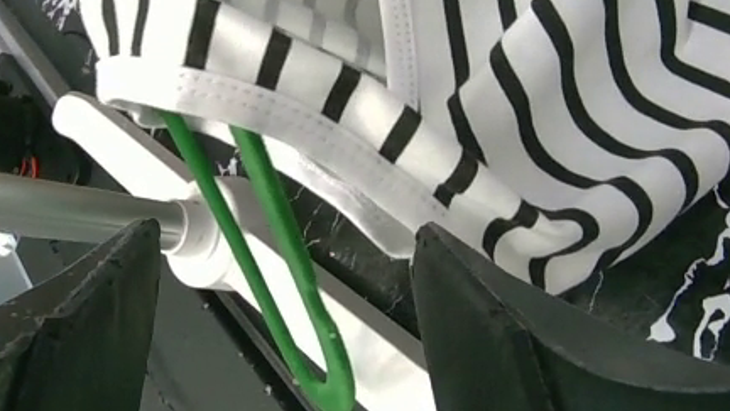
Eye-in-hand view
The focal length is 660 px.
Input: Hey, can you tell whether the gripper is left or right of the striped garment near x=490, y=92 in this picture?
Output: left
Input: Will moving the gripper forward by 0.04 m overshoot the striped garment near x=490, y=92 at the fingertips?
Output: no
